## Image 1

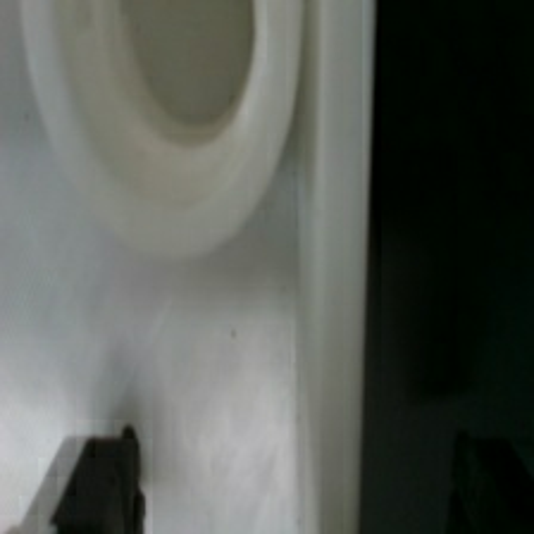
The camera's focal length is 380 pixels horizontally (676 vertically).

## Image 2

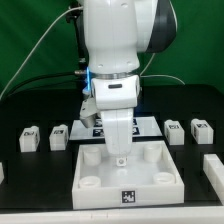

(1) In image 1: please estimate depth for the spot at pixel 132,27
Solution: 7.4 cm
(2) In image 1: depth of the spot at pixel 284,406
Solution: 9.6 cm
